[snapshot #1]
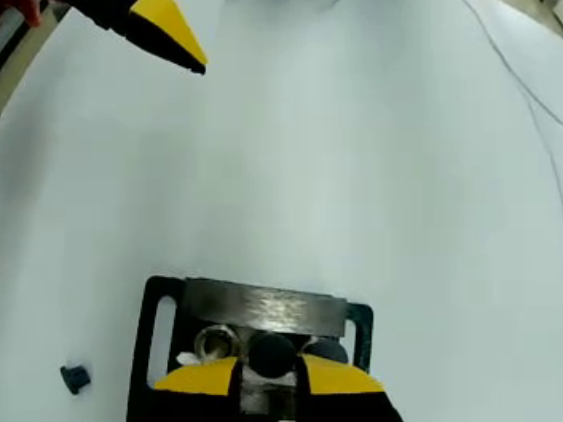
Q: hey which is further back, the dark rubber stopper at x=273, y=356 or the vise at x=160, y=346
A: vise
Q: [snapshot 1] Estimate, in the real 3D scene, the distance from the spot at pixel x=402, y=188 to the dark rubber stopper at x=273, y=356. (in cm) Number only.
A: 16.3
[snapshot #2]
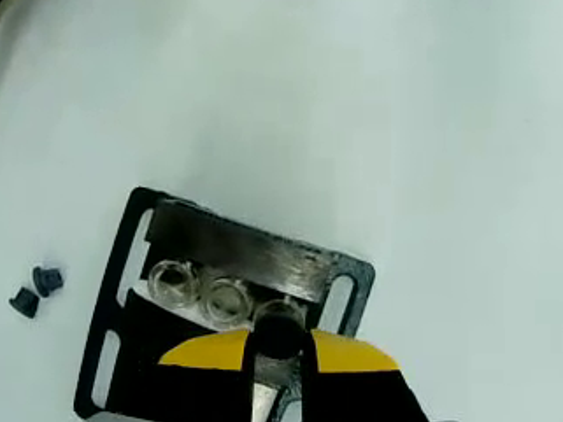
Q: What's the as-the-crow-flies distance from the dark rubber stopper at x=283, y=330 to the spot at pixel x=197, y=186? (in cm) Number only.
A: 9.9
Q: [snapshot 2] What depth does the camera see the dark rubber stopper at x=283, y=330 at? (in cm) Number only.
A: 12.6
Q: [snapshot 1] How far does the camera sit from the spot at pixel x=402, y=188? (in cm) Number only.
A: 23.7
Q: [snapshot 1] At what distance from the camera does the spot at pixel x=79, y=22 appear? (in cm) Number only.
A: 26.4
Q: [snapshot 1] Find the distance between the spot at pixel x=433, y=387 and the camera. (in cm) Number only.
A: 18.7
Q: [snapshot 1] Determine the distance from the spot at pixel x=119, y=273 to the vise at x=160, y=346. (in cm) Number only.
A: 5.2
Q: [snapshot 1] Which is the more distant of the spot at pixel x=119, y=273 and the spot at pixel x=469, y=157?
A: spot at pixel x=469, y=157
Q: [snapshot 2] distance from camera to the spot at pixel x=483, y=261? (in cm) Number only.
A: 19.3
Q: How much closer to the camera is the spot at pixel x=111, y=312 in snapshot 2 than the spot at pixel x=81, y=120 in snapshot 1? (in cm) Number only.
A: 3.7
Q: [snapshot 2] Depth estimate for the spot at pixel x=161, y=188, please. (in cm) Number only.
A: 19.5
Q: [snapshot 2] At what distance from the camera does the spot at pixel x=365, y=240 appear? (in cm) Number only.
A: 19.4
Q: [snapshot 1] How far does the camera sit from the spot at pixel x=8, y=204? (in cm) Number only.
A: 19.0
